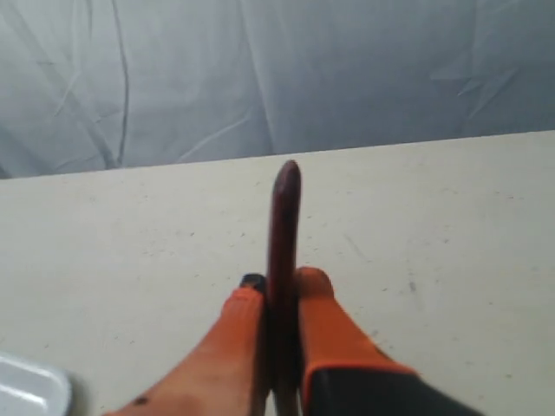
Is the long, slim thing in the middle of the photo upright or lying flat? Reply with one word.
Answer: Upright
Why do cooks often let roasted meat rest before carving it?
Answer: Resting helps the meat hold on to its juices when it is cut.
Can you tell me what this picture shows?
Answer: Orange and black gripper fingers hold a slim, dark reddish-brown object upright over a scuffed pale surface, with a wrinkled grey-blue sheet behind and the corner of a whitish tray-like item at the lower left.
Which is nearer in depth, the point at (425, 58) or the spot at (284, 216)?
Answer: spot at (284, 216)
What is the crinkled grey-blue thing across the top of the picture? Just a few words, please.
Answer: A wrinkled sheet of fabric
